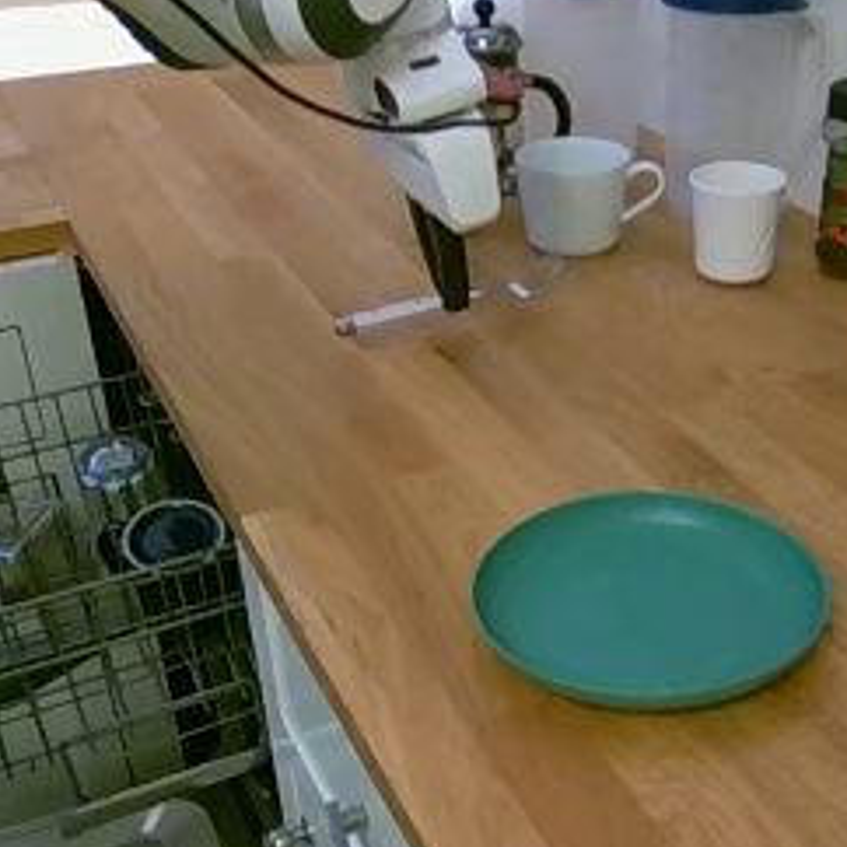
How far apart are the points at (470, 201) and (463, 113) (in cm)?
5.8
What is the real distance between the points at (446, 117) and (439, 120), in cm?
0.6
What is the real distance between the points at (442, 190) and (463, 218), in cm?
2.5
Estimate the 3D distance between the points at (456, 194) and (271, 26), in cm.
16.3
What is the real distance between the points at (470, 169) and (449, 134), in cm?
2.7
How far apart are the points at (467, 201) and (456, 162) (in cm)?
2.7
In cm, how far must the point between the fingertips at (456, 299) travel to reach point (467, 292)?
1.6
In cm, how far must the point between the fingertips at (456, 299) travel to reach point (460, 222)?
14.5
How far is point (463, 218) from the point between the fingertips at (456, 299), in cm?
14.7
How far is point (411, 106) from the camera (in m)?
0.89
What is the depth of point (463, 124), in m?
0.91
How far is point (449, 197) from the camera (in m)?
0.92
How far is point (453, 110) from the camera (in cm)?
90.7
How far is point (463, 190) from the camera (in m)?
0.93
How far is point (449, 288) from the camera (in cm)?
105.5
